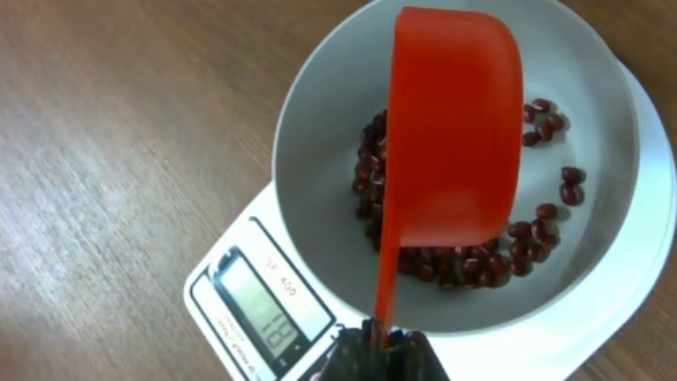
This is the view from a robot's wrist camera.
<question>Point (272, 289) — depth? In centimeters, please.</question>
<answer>25.6 cm</answer>
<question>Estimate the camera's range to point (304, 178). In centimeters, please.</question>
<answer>19.8 cm</answer>
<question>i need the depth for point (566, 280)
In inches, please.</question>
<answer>6.1 in</answer>
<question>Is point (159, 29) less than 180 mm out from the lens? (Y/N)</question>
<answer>N</answer>
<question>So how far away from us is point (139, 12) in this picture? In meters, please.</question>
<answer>0.359 m</answer>
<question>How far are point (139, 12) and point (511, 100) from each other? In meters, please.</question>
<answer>0.322 m</answer>
